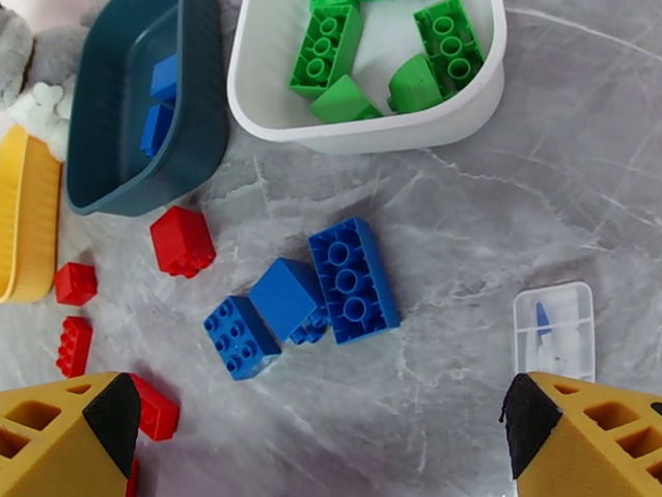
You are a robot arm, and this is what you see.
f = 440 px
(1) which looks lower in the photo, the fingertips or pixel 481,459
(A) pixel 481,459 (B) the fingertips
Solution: A
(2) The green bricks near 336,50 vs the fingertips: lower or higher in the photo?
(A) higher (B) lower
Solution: A
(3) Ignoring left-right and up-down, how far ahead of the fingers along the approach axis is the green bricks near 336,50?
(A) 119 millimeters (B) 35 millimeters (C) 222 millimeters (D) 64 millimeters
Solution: C
